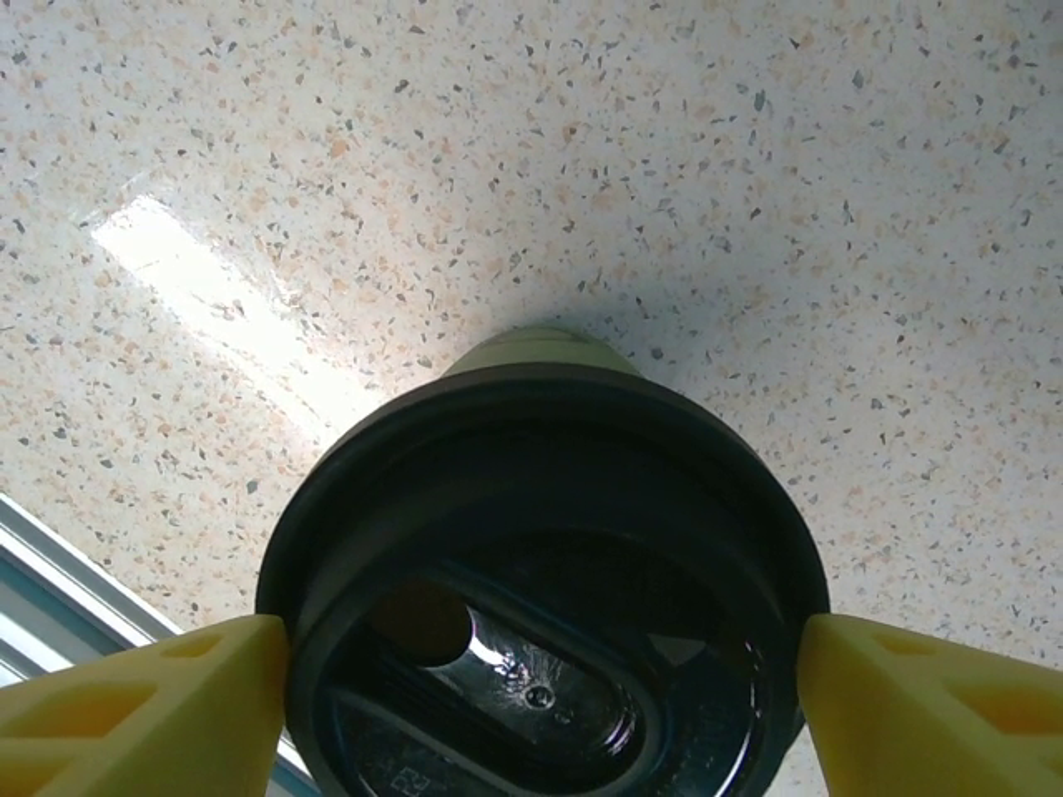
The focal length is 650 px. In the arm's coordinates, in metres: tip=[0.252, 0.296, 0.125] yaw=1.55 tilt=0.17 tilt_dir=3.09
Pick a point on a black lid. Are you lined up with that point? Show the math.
Black lid: at (542, 548)
Going straight down, the gripper lands at: (543, 646)
Gap right in the image ≈ 0.001 m
Gap up in the image ≈ 0.019 m
Image right, in the arm's axes = (cos(yaw), sin(yaw)) = (cos(1.55), sin(1.55)) = (0.021, 1.000)
Image up, in the arm's axes = (-sin(yaw), cos(yaw)) = (-1.000, 0.021)
Move = gap right * image right + gap up * image up = 0.001 * (0.021, 1.000) + 0.019 * (-1.000, 0.021) = (-0.019, 0.001) m
Target = tip + move = (0.252, 0.296) + (-0.019, 0.001) = (0.233, 0.297) m
Length of the move = sqrt((-0.019)^2 + 0.001^2) = 0.019 m
Lined up (within 0.02 m)? 0.019 < 0.02, so yes
